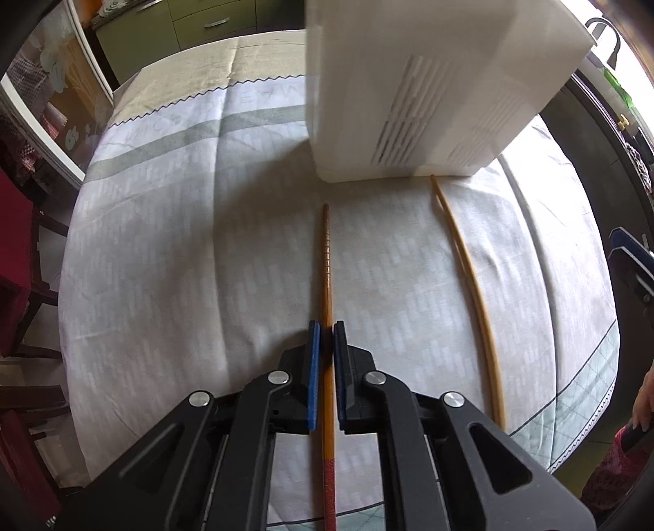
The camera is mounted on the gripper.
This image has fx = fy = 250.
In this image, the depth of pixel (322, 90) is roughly 8.5 cm.
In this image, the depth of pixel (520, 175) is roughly 17.8 cm.
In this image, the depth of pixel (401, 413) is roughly 6.2 cm.
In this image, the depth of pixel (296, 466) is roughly 10.7 cm.
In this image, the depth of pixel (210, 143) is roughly 15.8 cm.
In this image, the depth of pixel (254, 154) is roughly 15.7 cm.
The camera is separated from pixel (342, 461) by 10.9 cm.
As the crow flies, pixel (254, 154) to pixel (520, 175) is 24.1 cm.
